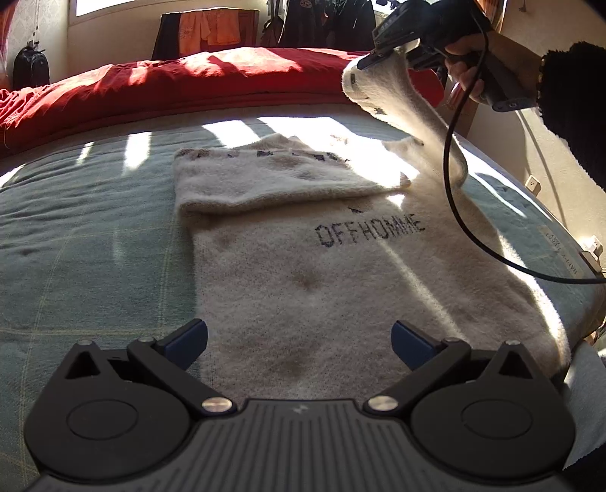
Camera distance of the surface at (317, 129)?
610 millimeters

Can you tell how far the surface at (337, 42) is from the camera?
1818 millimeters

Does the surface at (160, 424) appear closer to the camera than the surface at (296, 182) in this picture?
Yes

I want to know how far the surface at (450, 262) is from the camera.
321 millimeters

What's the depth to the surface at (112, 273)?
261 millimeters

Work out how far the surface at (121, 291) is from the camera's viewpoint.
248 millimeters

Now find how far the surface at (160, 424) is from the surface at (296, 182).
358 millimeters

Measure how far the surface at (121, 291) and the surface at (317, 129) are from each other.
539 millimeters

